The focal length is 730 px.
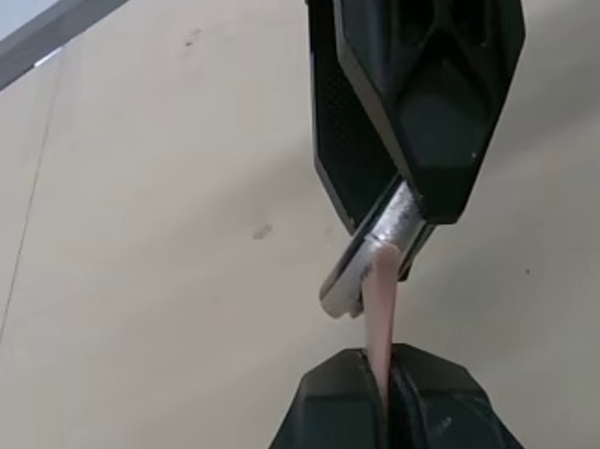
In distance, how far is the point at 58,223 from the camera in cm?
42.9

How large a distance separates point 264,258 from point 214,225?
46 mm

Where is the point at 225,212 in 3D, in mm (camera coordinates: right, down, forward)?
(-33, -5, 329)

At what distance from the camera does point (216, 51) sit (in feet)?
1.52

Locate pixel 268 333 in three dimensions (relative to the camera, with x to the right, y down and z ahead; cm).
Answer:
(-1.1, 3.9, 25.8)

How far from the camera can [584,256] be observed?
0.22m

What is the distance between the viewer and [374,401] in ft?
0.24

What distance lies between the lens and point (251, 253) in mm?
297

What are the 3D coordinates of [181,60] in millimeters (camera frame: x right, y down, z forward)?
(-77, -106, 489)

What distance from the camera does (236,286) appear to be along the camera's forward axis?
11.35 inches

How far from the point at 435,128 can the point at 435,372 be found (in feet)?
0.12

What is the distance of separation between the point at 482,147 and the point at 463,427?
0.160ft

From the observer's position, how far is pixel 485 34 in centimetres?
10.3

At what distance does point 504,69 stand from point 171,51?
0.43 meters

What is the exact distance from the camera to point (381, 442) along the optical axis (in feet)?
0.23

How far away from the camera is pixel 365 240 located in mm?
110
